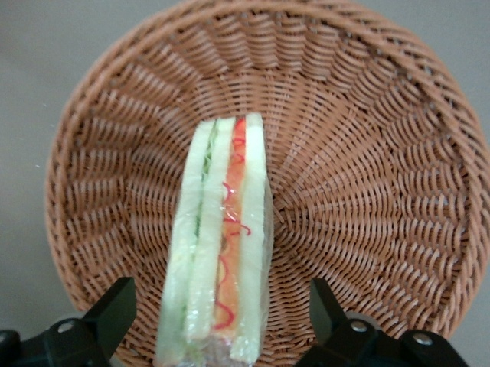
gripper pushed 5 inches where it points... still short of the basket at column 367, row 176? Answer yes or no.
No.
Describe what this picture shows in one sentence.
A wrapped white-bread sandwich with green and orange-red filling sits in a round brown wicker basket on a grey surface, with two black gripper fingers at the bottom of the view.
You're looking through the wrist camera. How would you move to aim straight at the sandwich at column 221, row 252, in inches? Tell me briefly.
Approximately 0.0 inches left and 0.8 inches up.
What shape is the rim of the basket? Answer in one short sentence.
The rim of the basket is round.
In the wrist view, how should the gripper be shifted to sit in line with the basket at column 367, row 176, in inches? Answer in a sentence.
Move the gripper 4.1 inches right and 2.0 inches up.
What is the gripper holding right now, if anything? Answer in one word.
Nothing
